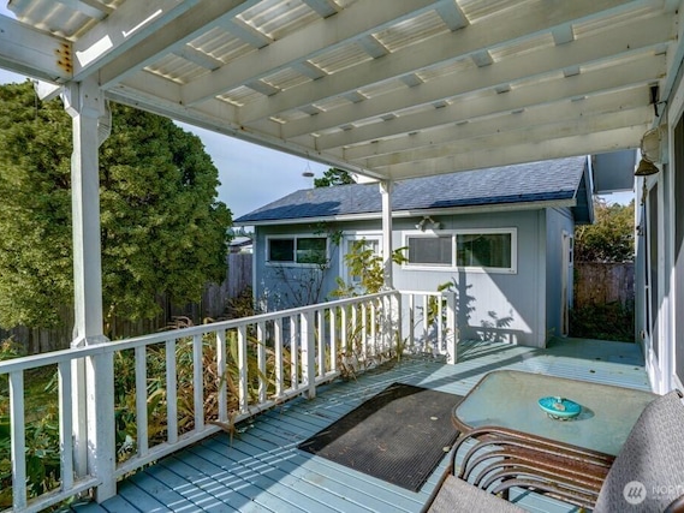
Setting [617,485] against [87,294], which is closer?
[617,485]

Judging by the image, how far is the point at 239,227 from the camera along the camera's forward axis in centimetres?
1014

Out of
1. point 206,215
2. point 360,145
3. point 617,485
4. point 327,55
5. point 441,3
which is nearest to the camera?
point 617,485

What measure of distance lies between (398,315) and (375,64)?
12.6 feet

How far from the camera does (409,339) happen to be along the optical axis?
5.92 metres

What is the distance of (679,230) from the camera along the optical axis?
2353mm

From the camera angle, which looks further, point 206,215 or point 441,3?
point 206,215

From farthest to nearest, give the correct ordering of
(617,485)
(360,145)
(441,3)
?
(360,145)
(441,3)
(617,485)

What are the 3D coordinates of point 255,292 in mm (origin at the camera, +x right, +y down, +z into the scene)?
(-2273, 955, 9924)

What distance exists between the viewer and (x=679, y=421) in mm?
1219

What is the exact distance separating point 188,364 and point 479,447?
3.38 metres

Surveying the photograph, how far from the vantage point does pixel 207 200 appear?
25.2 feet

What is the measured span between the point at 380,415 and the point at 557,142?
12.7ft

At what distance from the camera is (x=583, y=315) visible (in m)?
8.84

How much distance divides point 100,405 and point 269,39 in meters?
2.65

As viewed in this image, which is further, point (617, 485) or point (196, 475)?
point (196, 475)

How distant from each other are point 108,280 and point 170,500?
4.99 meters

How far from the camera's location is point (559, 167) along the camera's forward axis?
696 centimetres

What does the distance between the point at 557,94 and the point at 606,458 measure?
2753mm

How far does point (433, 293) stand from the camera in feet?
17.4

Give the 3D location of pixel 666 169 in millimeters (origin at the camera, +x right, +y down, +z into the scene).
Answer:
(2574, -685, 2838)

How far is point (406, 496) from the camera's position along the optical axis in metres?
2.36

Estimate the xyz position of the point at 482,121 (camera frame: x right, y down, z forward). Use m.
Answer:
(1.51, -1.44, 3.92)
